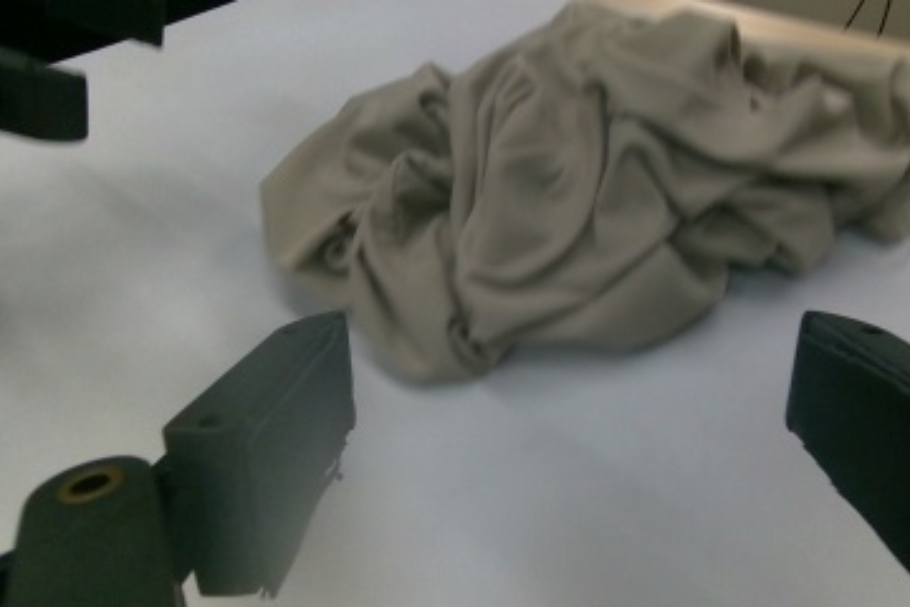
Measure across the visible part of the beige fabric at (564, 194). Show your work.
Actual size ≈ 22.7 cm
Edge pixels: (325, 292), (889, 61)
Size in the image = √((889 − 325)² + (292 − 61)²) = 609 px
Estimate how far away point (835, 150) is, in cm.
18.4
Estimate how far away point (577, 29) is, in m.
0.213
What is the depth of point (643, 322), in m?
0.187
